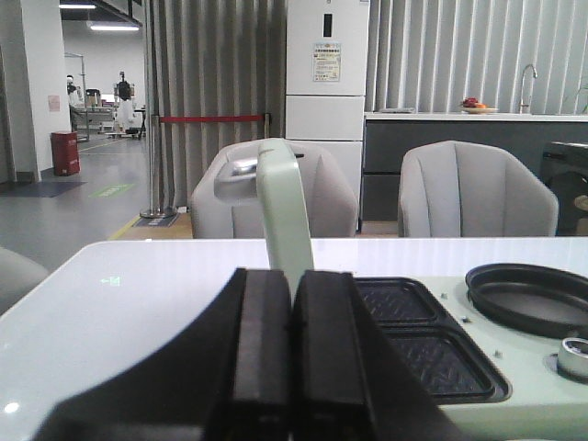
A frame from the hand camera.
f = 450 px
* **the spot at (304, 334) distance to camera:** 8.6 cm
* **viewer distance to the spot at (111, 398):** 6.6 cm
* **the spot at (352, 345) depth estimate:** 8.3 cm
